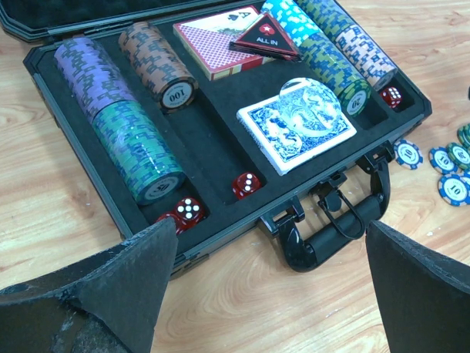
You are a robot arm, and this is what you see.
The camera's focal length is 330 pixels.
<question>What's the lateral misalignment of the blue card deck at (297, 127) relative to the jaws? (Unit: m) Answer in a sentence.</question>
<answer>Measured left/right from the fingertips, the blue card deck at (297, 127) sits 0.021 m to the right.</answer>
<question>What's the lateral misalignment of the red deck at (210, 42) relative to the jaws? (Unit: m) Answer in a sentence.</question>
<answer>Measured left/right from the fingertips, the red deck at (210, 42) sits 0.057 m to the left.</answer>
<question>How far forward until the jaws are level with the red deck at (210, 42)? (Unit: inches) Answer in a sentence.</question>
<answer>Projected onto the approach axis, the distance from the fingertips to the red deck at (210, 42) comes to 8.3 in.</answer>
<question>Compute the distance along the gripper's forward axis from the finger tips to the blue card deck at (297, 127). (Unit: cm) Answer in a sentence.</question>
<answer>The blue card deck at (297, 127) lies ahead of the gripper tips, along the gripper axis, by 13.6 cm.</answer>
